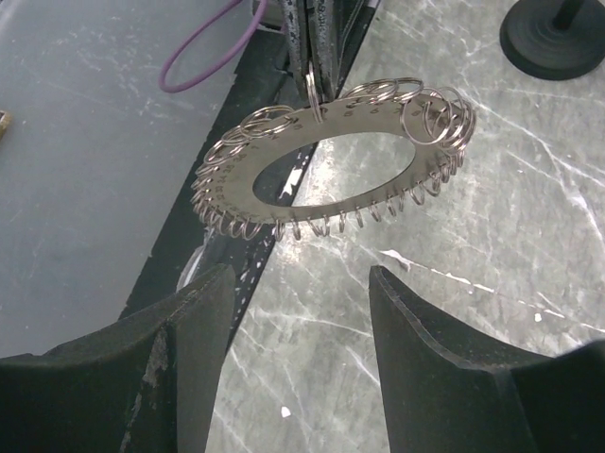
From the camera's viewpoint, is the surface at x=342, y=269 closer in than the surface at x=369, y=94? Answer in JSON.
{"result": false}
What's the distance between the surface at x=184, y=145 and the surface at x=369, y=94, in mm? Answer in JSON.
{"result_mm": 358}
Estimate how far from the lens the surface at x=598, y=191 is. Answer in mm. Answer in JSON.
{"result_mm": 384}
